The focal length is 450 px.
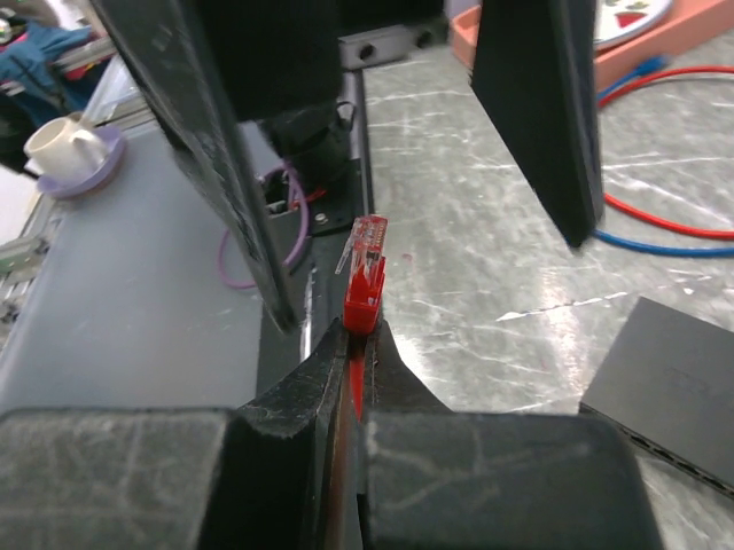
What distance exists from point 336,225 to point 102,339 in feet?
1.031

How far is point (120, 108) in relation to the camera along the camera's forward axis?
0.900 metres

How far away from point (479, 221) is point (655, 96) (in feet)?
0.792

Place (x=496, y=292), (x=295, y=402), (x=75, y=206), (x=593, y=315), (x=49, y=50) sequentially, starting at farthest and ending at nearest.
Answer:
(x=49, y=50), (x=75, y=206), (x=496, y=292), (x=593, y=315), (x=295, y=402)

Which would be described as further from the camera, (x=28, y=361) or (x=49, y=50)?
(x=49, y=50)

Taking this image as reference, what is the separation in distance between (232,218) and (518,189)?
0.422 meters

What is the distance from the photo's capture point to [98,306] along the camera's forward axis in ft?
1.876

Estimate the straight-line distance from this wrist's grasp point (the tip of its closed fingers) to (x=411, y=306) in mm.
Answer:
288

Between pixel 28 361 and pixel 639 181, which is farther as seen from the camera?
pixel 28 361

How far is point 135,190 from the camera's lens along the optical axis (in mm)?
698

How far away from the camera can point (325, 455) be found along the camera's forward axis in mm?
61

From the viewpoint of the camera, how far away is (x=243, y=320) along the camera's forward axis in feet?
1.585

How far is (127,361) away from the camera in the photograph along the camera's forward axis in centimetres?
50.4

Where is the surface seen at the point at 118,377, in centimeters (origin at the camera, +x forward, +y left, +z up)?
(49.5, 28.4, -11.6)

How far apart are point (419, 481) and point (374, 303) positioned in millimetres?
91

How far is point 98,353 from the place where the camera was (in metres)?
0.525

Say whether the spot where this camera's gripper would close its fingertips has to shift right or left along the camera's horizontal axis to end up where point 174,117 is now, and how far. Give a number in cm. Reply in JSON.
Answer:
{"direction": "left", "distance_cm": 3.7}

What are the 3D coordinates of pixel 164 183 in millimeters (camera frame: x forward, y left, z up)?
(683, 321, 135)

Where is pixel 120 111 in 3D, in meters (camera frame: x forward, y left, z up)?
(0.889, 0.506, 0.320)

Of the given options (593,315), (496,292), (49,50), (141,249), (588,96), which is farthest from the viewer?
(49,50)

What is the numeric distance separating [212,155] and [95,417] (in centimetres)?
7.1

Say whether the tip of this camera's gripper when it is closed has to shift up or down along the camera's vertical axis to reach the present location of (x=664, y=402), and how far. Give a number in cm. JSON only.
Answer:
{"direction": "down", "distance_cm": 6.9}

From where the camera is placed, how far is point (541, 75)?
4.40 inches

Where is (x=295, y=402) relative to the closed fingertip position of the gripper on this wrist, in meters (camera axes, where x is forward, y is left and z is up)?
(-0.070, 0.009, -0.004)

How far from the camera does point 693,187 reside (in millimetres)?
411
